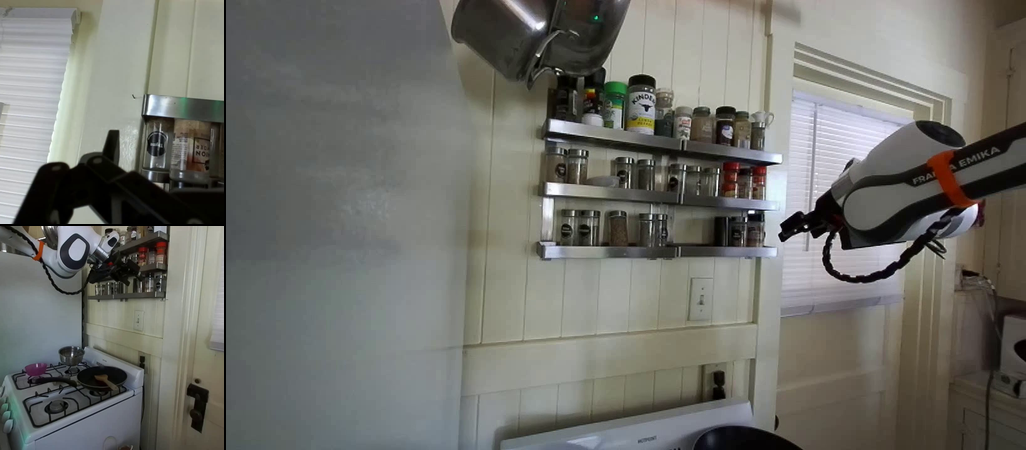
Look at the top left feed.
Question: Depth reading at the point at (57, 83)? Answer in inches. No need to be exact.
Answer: Seen from the camera, the point at (57, 83) lies at a depth of 19 inches.

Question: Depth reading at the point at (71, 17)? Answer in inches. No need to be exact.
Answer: Seen from the camera, the point at (71, 17) lies at a depth of 20 inches.

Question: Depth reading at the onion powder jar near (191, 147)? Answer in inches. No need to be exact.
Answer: Seen from the camera, the onion powder jar near (191, 147) lies at a depth of 10 inches.

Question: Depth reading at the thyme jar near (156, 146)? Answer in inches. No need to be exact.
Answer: Seen from the camera, the thyme jar near (156, 146) lies at a depth of 11 inches.

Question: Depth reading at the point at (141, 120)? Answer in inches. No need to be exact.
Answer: Seen from the camera, the point at (141, 120) lies at a depth of 13 inches.

